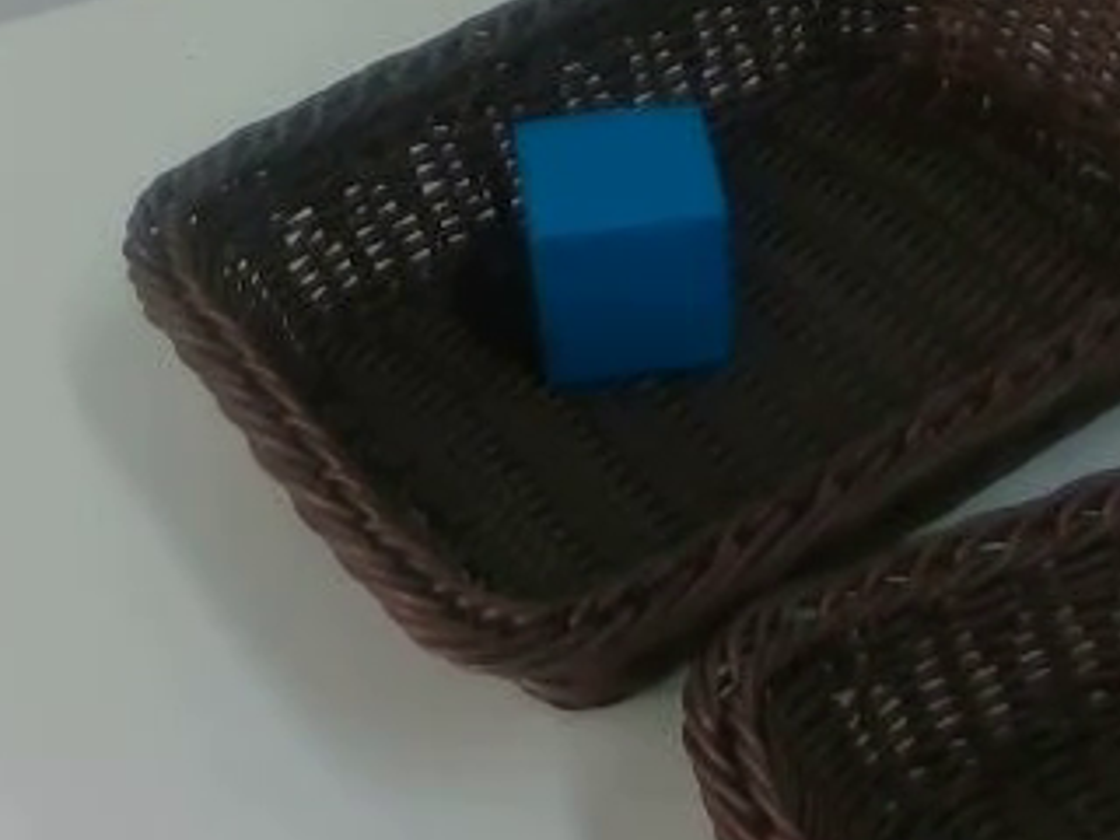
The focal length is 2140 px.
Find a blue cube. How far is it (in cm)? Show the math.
Location: (621, 187)
Edge pixels: (612, 113), (645, 377)
Apparent size = √((645 - 612)² + (377 - 113)²) = 266 px
Real size ≈ 6.8 cm
Depth = focal length · real size / apparent size = 2140 · 6.8 / 266 = 54.7 cm
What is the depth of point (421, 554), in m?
0.459
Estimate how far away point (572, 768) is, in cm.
50.6
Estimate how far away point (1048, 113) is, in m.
0.610
